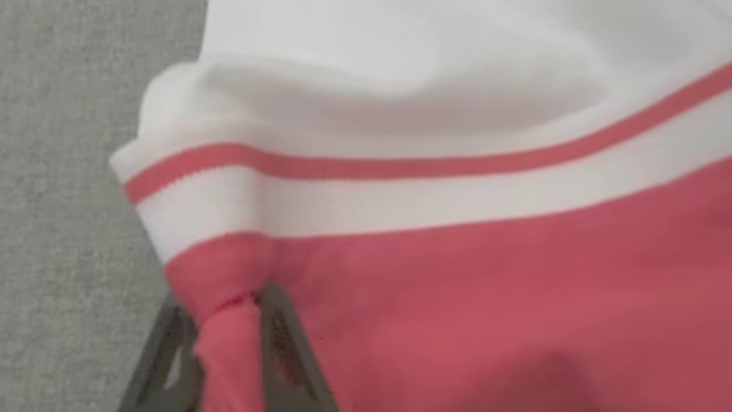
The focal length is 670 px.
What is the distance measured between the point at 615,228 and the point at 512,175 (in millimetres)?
16

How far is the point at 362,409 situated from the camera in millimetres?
92

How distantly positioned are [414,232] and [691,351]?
0.04m

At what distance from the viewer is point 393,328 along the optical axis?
0.10 meters

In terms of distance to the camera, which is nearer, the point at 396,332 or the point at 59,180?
the point at 396,332

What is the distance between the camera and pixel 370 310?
10.0 cm

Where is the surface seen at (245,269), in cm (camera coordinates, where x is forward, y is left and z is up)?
(9.2, 1.7, -0.9)

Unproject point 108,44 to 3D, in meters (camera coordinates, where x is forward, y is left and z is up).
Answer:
(0.147, 0.058, 0.037)

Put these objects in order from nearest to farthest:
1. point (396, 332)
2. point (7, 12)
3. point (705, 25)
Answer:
point (396, 332), point (705, 25), point (7, 12)

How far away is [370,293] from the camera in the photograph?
0.10 m

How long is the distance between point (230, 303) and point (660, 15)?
8.5cm

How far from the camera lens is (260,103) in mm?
104

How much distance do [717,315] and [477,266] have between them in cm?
3.1

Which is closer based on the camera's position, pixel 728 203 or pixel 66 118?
pixel 728 203

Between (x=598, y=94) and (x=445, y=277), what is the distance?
40mm

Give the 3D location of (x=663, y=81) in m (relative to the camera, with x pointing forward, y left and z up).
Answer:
(0.115, -0.045, 0.019)

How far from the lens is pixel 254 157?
100mm

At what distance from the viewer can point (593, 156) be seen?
0.11m

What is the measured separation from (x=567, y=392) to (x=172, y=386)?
52 millimetres

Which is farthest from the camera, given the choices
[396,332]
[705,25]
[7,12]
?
[7,12]

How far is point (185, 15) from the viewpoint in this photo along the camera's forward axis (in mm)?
151

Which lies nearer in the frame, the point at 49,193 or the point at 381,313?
the point at 381,313

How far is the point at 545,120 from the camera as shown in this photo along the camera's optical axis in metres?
0.12
